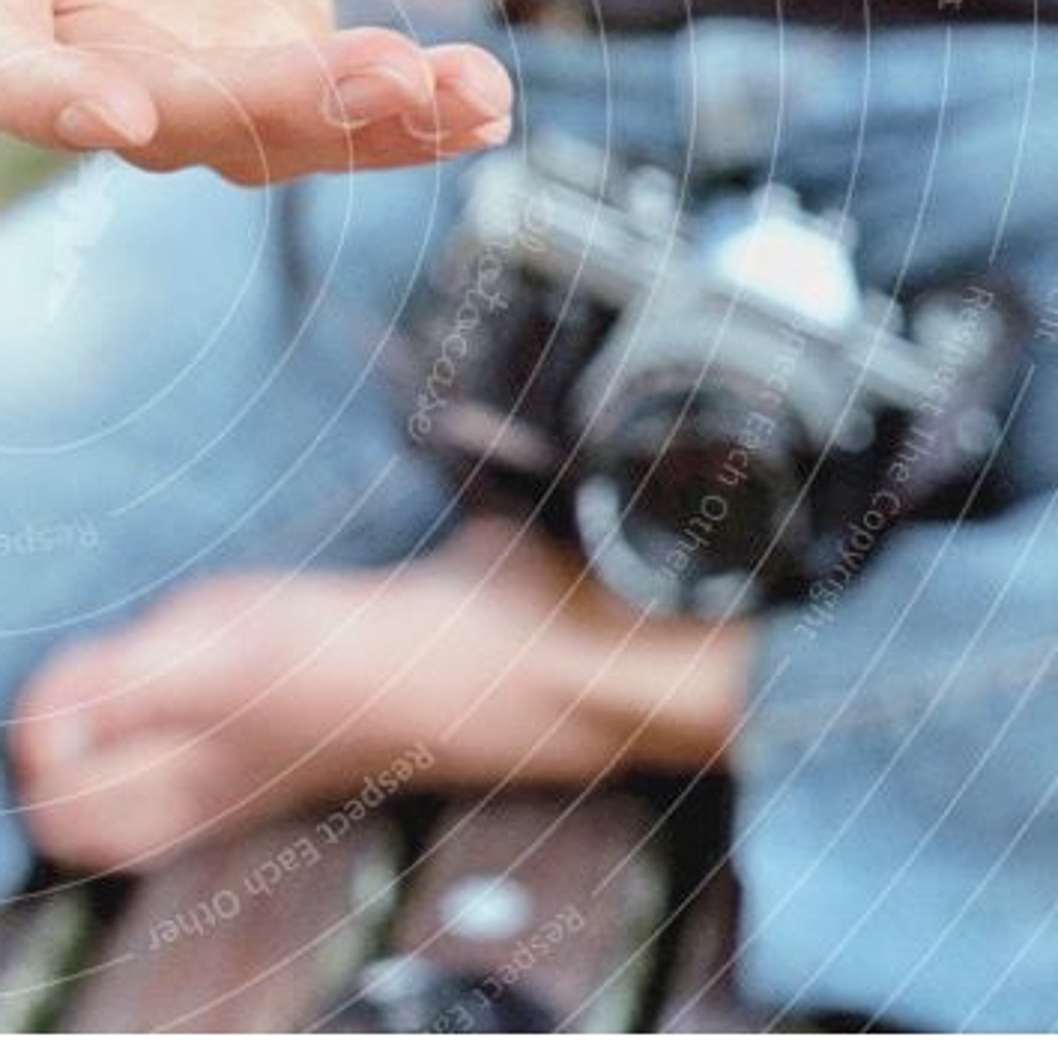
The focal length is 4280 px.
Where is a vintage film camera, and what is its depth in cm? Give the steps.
Pixel: (697, 378)
Edges: (422, 300), (990, 455)
Apparent span = √((990 − 422)² + (455 − 300)²) = 589 px
Physical span ≈ 14.2 cm
Distance from the camera = focal length × physical span / apparent span = 4280 × 14.2 / 589 = 103.2 cm
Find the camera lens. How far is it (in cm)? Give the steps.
Pixel: (691, 488)
Edges: (635, 596), (748, 378)
Apparent span = √((748 − 635)² + (596 − 378)²) = 246 px
Physical span ≈ 5.9 cm
Distance from the camera = focal length × physical span / apparent span = 4280 × 5.9 / 246 = 102.7 cm
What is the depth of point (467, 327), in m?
1.040
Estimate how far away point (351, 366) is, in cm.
104.7
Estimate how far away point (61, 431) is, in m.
1.048
